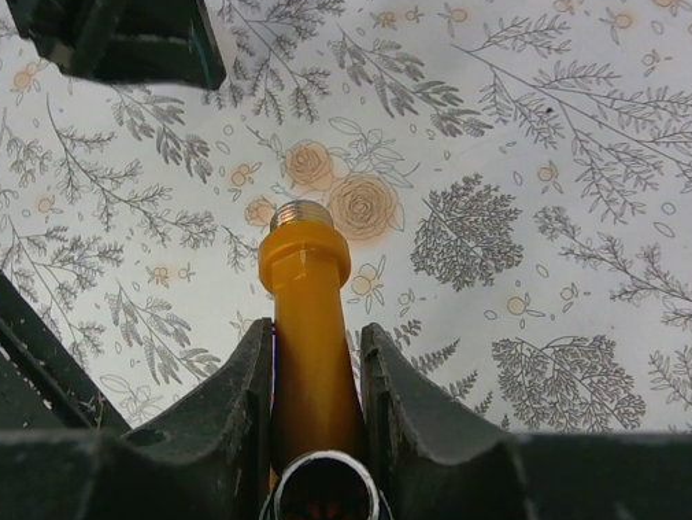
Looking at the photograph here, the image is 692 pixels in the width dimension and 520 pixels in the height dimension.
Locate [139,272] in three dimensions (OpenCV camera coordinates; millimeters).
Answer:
(-123, 7, 314)

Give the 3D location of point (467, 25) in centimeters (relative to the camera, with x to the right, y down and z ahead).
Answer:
(7.0, -13.4, 31.2)

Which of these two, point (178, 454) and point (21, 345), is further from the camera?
point (21, 345)

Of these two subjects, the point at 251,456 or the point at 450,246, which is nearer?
the point at 251,456

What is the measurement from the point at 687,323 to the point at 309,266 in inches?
8.43

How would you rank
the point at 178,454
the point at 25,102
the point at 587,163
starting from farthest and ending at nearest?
the point at 25,102
the point at 587,163
the point at 178,454

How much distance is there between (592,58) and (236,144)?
0.205 meters

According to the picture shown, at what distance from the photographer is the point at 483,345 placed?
0.907 ft

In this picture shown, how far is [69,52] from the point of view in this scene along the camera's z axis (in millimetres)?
199

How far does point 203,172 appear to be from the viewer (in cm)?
32.0

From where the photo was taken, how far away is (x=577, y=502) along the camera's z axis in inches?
1.27

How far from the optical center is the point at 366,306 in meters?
0.289

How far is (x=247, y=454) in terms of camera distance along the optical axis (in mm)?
80

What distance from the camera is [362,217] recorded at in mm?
300

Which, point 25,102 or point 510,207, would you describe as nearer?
point 510,207

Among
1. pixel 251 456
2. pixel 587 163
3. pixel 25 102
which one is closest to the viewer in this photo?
pixel 251 456

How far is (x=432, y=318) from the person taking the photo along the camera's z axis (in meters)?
0.283

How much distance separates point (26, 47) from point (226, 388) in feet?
1.213

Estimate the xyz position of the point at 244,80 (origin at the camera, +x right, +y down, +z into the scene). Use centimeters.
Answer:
(-6.2, -11.0, 32.8)

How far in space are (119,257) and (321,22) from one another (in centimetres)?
18.7

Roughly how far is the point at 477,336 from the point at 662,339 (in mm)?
88

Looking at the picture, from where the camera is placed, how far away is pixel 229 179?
31.7cm

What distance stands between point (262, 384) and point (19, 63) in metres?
0.365
